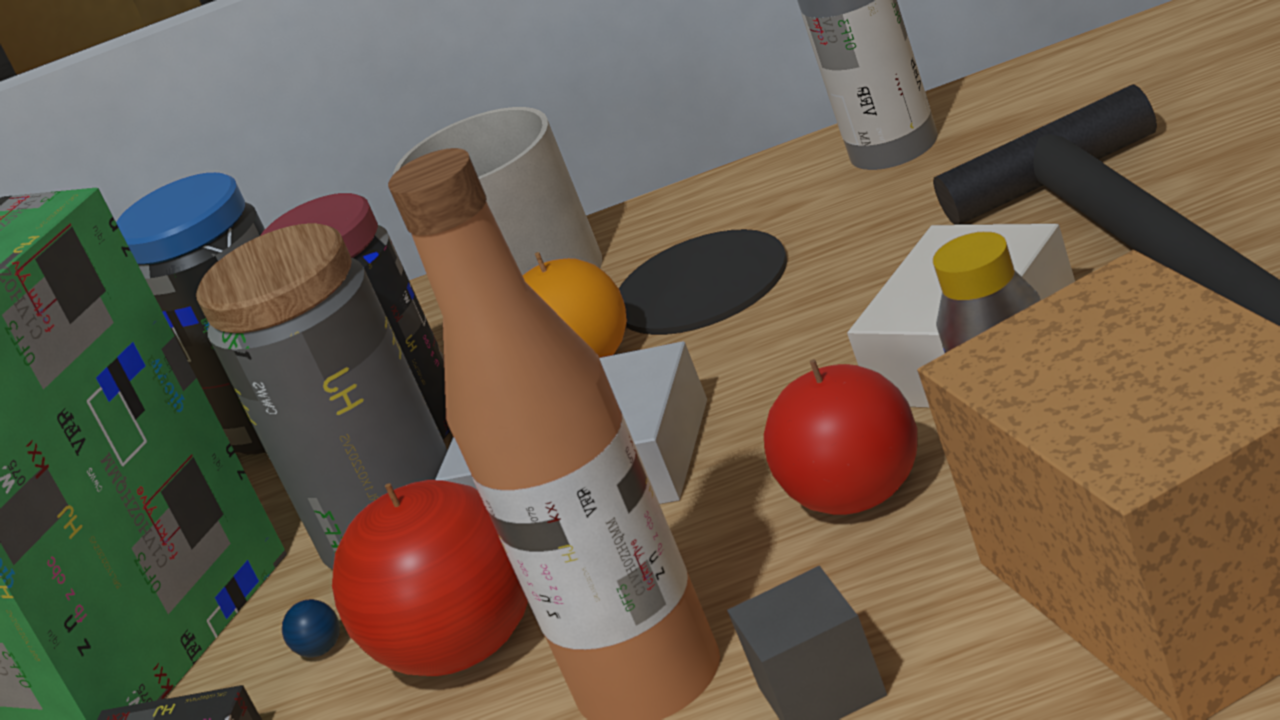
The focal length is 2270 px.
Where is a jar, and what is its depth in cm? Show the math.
Pixel: (319, 375)
Edges: (253, 424), (401, 350)
Size in pixels = √((401 - 253)² + (424 - 350)²) = 165 px
Actual size ≈ 7.2 cm
Distance = focal length · actual size / size in pixels = 2270 · 7.2 / 165 = 99.1 cm
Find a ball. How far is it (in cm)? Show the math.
Pixel: (310, 628)
Edges: (290, 608), (330, 648)
Size in pixels = √((330 - 290)² + (648 - 608)²) = 57 px
Actual size ≈ 2.4 cm
Distance = focal length · actual size / size in pixels = 2270 · 2.4 / 57 = 95.6 cm
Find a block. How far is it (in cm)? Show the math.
Pixel: (808, 649)
Edges: (755, 678), (861, 626)
Size in pixels = √((861 - 755)² + (678 - 626)²) = 118 px
Actual size ≈ 4.4 cm
Distance = focal length · actual size / size in pixels = 2270 · 4.4 / 118 = 84.6 cm
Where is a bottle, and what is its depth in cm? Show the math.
Pixel: (555, 463)
Edges: (469, 469), (617, 404)
Size in pixels = √((617 - 469)² + (469 - 404)²) = 162 px
Actual size ≈ 5.8 cm
Distance = focal length · actual size / size in pixels = 2270 · 5.8 / 162 = 81.3 cm
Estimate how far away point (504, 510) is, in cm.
82.3
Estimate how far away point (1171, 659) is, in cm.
74.8
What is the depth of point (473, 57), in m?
1.468
